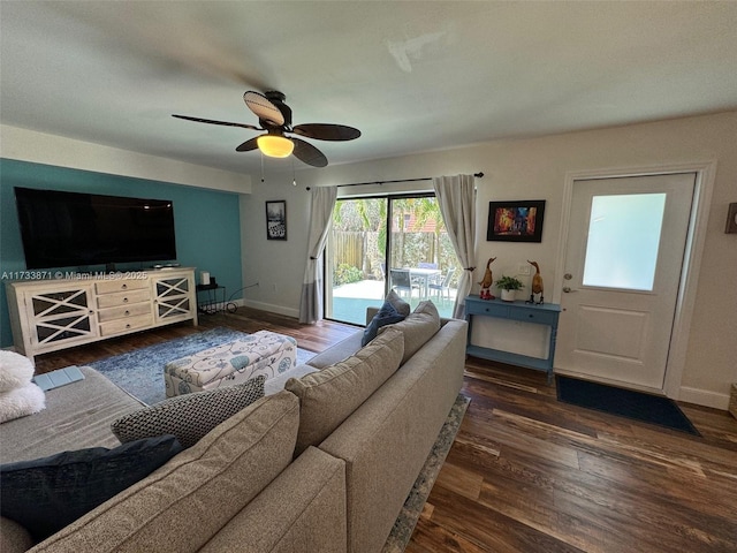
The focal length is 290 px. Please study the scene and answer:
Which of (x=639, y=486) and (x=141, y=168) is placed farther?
(x=141, y=168)

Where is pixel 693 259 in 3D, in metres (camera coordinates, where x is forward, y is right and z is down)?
(2.37, 2.63, -0.14)

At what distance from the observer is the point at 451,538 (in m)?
1.36

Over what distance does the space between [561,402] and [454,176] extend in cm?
238

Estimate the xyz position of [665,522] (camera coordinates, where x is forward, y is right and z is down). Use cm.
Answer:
(145, 146, 121)

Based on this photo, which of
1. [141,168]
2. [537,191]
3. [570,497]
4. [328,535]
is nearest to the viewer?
[328,535]

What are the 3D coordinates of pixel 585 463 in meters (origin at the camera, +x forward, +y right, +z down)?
(1.80, 1.33, 1.15)

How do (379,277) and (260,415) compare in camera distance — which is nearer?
(260,415)

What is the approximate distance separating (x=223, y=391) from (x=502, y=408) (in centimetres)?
216

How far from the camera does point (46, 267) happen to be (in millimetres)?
3168

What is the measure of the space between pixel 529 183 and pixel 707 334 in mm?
1909

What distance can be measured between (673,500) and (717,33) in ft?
7.75

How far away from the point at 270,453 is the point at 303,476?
0.12m

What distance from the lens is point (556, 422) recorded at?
86.1 inches

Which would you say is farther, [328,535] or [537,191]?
[537,191]

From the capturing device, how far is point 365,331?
230 cm

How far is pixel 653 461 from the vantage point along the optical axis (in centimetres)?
183

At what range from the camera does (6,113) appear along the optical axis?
247 centimetres

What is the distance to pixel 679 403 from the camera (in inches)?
96.7

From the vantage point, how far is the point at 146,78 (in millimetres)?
1904

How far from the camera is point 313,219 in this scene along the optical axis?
169 inches

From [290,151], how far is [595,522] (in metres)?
2.81

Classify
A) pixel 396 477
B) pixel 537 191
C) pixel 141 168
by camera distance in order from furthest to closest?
pixel 141 168 → pixel 537 191 → pixel 396 477
